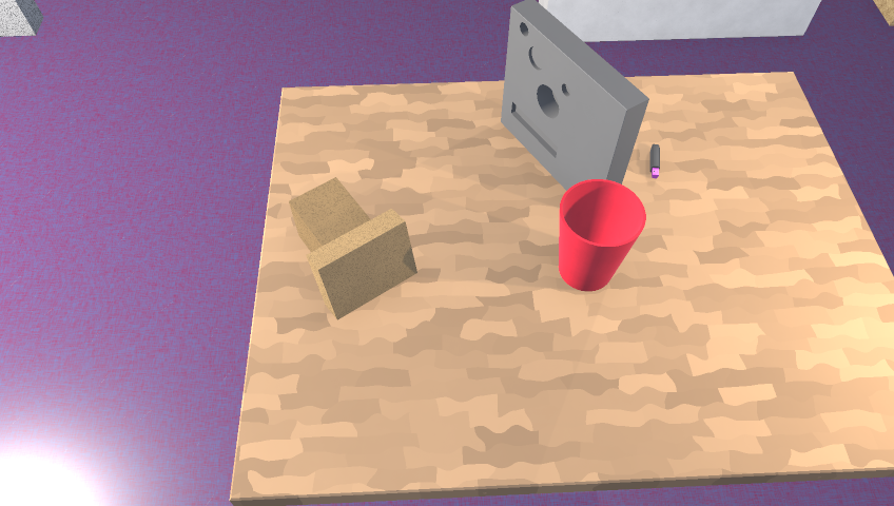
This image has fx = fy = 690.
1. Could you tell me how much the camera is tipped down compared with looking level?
approx. 56 degrees
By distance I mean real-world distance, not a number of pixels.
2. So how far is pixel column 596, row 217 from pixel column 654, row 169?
approx. 6.0 inches
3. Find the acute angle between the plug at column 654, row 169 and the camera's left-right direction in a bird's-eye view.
approx. 81 degrees
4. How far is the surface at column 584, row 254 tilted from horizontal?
approx. 83 degrees
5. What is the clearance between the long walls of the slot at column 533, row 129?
approx. 0.8 inches
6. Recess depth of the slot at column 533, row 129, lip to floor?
approx. 0.3 inches
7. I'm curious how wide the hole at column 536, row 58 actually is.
approx. 1.1 inches
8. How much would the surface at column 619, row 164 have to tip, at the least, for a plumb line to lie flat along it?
approx. 0 degrees
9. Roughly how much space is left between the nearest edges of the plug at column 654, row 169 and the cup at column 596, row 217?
approx. 5.3 inches
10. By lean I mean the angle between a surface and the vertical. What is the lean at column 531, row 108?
approx. 0 degrees
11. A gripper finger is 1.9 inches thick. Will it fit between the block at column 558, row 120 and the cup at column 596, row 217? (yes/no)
no
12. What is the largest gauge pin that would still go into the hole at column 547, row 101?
approx. 1.7 inches
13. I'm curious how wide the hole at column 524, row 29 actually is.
approx. 0.6 inches
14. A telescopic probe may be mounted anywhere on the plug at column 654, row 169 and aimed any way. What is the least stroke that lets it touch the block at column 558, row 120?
approx. 2.9 inches
